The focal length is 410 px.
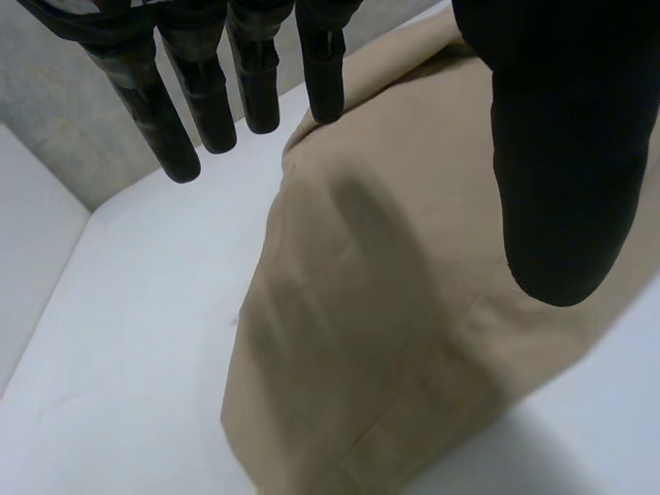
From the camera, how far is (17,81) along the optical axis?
0.638 m

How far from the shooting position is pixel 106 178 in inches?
29.31

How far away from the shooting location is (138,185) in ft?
2.408

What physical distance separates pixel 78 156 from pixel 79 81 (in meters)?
0.126

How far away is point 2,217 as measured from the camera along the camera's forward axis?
1.758 ft

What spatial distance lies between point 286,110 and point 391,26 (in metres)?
0.286

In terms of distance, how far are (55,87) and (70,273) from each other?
332mm

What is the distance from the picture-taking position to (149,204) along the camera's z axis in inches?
24.46

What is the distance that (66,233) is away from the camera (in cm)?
63.9

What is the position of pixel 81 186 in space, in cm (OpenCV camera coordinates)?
(-45.6, -11.9, 73.6)

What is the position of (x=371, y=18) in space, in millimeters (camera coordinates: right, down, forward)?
(76, -435, 750)

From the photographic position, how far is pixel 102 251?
561 mm

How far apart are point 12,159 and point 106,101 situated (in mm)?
171

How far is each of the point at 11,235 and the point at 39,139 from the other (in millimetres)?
240

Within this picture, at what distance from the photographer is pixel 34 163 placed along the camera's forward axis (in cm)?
67.2

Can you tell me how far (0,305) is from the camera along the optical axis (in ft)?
1.490

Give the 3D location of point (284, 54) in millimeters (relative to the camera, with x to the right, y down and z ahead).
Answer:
(-85, -359, 735)
